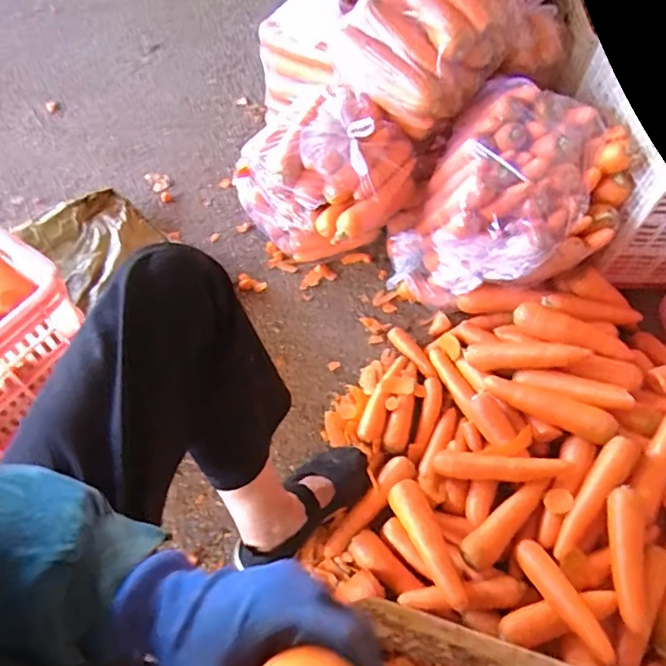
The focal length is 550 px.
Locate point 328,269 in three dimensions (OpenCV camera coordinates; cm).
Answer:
(-1.0, -13.0, 112.2)

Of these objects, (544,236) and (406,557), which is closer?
(406,557)

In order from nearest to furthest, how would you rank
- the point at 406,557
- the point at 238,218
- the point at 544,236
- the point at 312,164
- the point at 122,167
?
the point at 406,557 → the point at 544,236 → the point at 312,164 → the point at 238,218 → the point at 122,167

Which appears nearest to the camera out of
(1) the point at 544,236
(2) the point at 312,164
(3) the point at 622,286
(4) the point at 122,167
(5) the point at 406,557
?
(5) the point at 406,557

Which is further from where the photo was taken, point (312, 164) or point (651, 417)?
point (312, 164)

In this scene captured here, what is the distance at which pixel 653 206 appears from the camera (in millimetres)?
883

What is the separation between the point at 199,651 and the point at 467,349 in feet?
2.391

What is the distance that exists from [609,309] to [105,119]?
1.325 meters

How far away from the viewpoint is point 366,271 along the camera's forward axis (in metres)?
1.143

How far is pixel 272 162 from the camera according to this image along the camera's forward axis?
0.942 meters

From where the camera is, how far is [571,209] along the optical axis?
0.872 m

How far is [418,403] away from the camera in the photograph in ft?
3.037

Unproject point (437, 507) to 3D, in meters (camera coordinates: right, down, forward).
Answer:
(0.160, 0.268, 0.838)

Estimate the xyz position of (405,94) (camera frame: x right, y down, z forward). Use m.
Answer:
(0.127, -0.419, 0.957)

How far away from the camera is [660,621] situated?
71.2cm

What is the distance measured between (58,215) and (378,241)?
65.9 centimetres

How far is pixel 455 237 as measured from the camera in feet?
3.059

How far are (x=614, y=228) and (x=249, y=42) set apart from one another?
1.316 metres

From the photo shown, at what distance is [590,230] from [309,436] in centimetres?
57.3

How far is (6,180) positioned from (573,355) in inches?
53.46

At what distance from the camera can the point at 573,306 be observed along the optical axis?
964mm

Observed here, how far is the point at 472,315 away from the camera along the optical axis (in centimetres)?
101.9

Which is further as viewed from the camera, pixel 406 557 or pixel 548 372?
pixel 548 372
